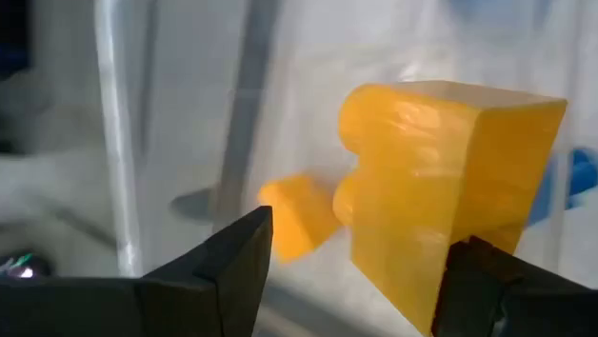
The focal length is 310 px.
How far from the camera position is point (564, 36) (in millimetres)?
192

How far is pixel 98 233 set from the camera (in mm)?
1920

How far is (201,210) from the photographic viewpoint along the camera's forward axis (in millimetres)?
341

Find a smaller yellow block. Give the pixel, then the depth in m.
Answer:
(294, 216), 0.230 m

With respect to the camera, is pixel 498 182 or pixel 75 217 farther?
pixel 75 217

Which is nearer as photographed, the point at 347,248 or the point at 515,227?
the point at 515,227

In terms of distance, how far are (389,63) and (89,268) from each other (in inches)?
94.55

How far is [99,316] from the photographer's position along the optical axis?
36mm

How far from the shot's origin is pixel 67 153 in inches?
78.19

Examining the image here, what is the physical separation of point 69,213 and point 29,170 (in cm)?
53.2

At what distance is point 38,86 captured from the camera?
2.044 m

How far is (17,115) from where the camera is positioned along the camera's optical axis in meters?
2.203

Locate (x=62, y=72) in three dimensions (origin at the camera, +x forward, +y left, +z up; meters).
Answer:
(1.908, 1.467, 0.593)

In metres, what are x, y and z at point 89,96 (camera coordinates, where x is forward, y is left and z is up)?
(1.819, 1.241, 0.425)

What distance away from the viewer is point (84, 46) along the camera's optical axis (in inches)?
70.19

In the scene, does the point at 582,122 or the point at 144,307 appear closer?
the point at 144,307

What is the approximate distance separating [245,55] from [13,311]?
286 millimetres
